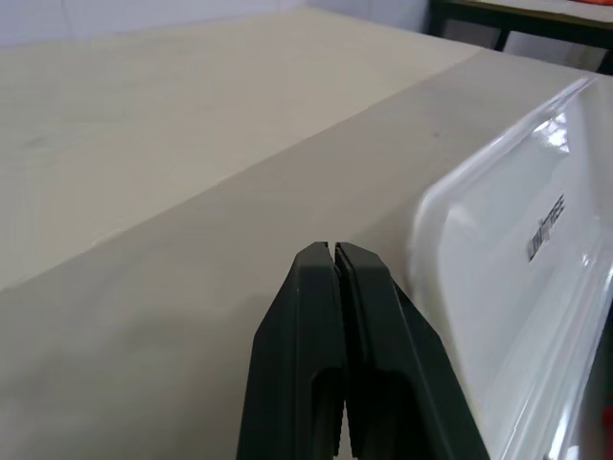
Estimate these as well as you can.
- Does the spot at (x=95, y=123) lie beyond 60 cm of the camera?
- no
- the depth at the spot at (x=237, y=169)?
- Depth: 23.2 cm.
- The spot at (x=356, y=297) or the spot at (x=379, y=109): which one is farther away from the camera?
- The spot at (x=379, y=109) is more distant.
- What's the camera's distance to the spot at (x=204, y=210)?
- Its depth is about 19.8 cm.
